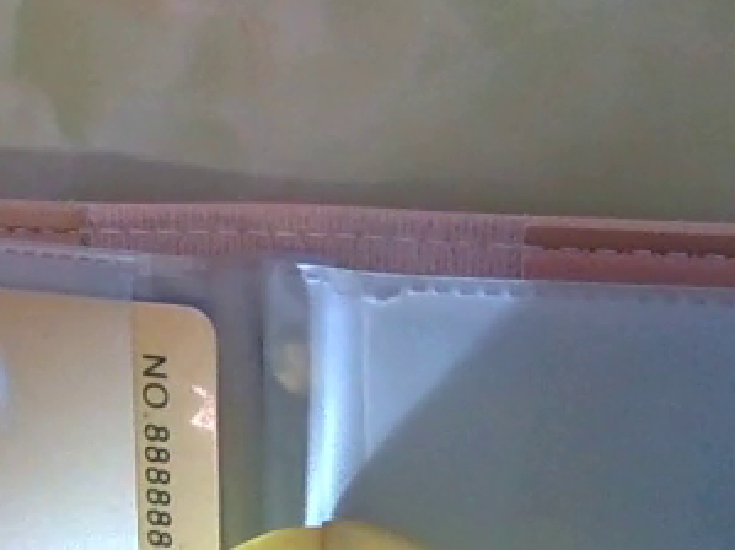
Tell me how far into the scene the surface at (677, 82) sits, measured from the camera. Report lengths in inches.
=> 3.4in
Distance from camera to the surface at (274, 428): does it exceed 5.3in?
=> Nope
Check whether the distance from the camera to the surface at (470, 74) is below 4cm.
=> Nope
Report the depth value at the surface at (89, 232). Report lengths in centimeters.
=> 10.0cm
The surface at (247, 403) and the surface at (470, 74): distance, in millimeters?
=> 41mm
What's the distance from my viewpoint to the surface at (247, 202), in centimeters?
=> 9.8cm
